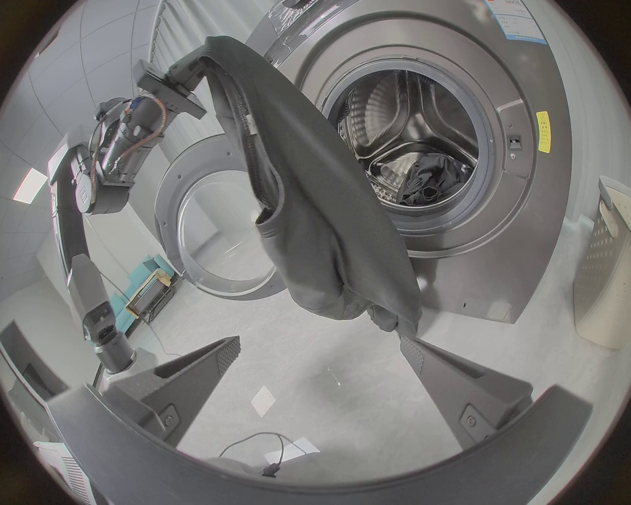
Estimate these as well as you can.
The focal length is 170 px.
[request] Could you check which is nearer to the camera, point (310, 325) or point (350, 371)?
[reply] Point (350, 371), I think.
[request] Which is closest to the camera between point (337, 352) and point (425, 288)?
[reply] Looks like point (425, 288).
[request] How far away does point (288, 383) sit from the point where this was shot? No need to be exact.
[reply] Somewhere near 20 inches.
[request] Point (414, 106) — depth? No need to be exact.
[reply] It's about 14 inches away.
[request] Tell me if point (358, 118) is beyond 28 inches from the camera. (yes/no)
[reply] No.
